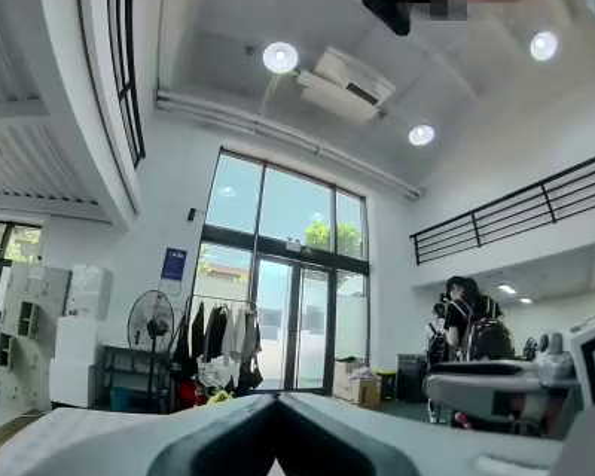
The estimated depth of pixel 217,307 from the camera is 2.73 metres.
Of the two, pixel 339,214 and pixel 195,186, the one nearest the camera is pixel 195,186.
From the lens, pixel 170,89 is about 3.45 metres away.
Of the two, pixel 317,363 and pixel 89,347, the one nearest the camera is pixel 89,347.
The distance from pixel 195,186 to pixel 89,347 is 2.71 metres.
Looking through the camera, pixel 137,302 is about 2.34 metres away.
